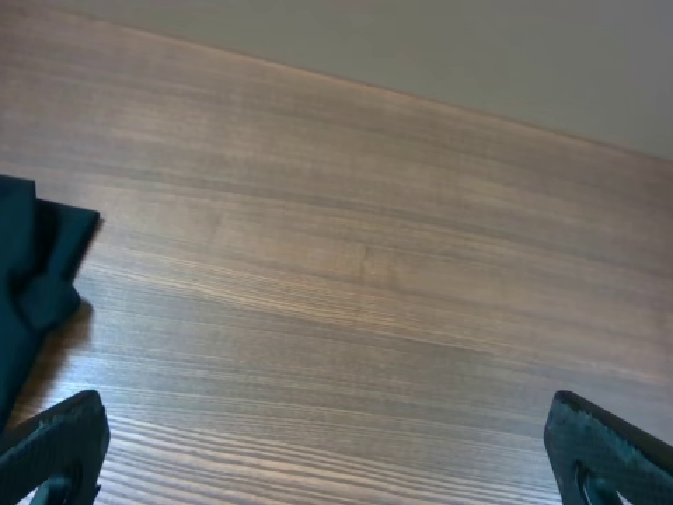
Looking through the camera, the surface at (150, 104) is about 55.4 cm away.
The surface at (269, 190) sits 52.5 cm from the camera.
In the real scene, the surface at (150, 104) and the surface at (665, 195) are separated by 73.4 cm, point to point.
distance from the surface at (173, 194) to the surface at (269, 190) is roughly 10.7 cm
The estimated depth of the surface at (365, 215) from the camera is 53.5 cm.
When the surface at (286, 155) and the surface at (665, 195) are compared by distance to the camera, the closer is the surface at (286, 155).
